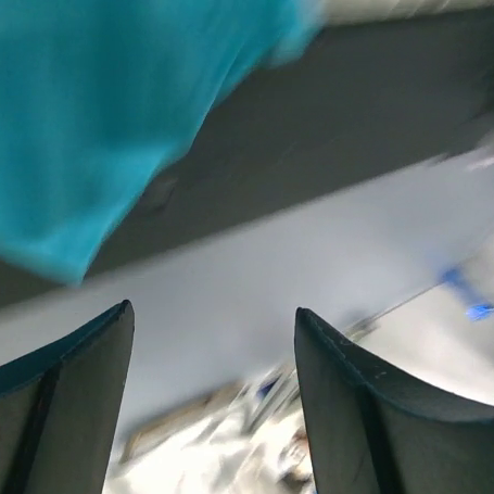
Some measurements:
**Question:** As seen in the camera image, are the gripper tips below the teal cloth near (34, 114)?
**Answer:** Yes.

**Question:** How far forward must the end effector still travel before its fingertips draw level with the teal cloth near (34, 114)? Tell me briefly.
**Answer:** Still 38 millimetres.

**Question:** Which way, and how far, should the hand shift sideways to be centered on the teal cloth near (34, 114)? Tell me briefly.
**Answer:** Looks like 56 millimetres left.

